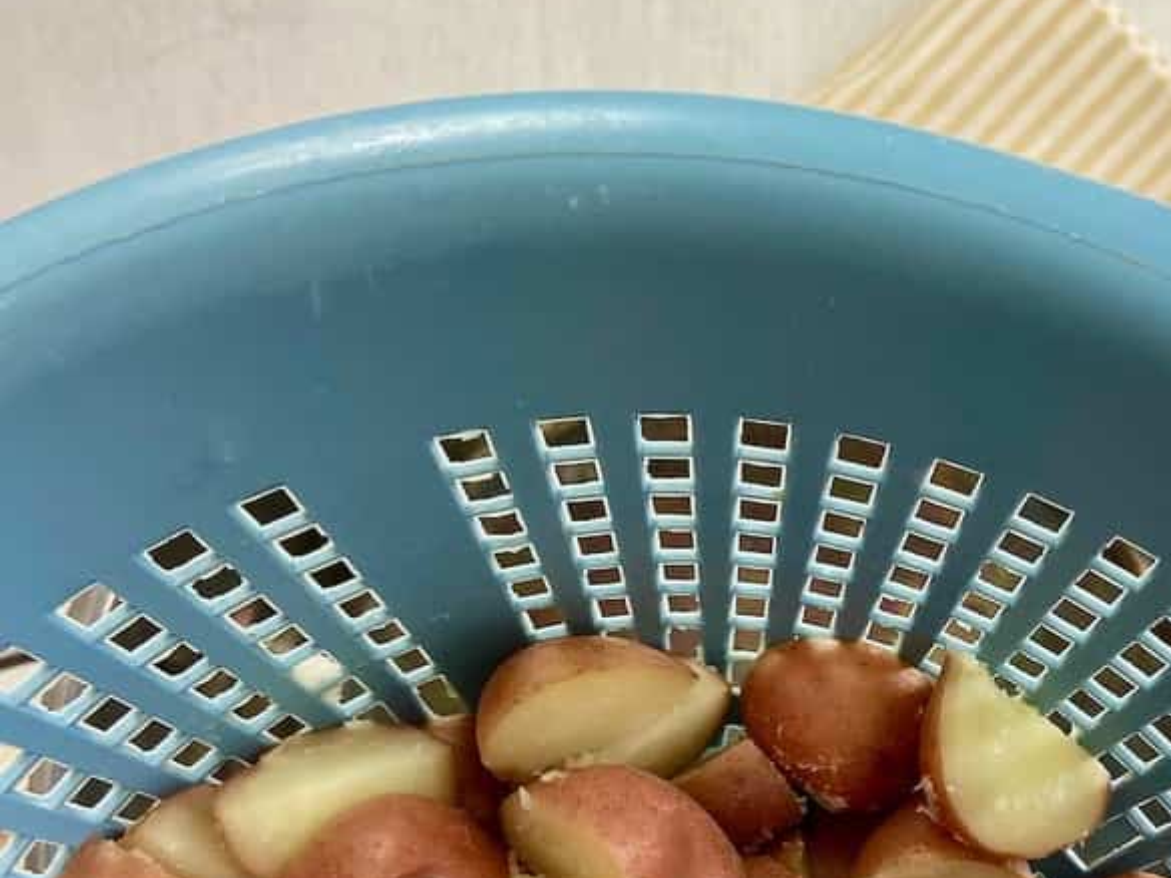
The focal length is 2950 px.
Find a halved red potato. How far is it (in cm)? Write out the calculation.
Location: (596, 708)
Edges: (478, 716), (726, 700)
Apparent span = √((726 - 478)² + (716 - 700)²) = 249 px
True span ≈ 3.7 cm
Depth = focal length × true span / apparent span = 2950 × 3.7 / 249 = 43.8 cm
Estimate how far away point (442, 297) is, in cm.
39.1
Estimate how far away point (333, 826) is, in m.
0.429
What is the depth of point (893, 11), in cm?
57.1
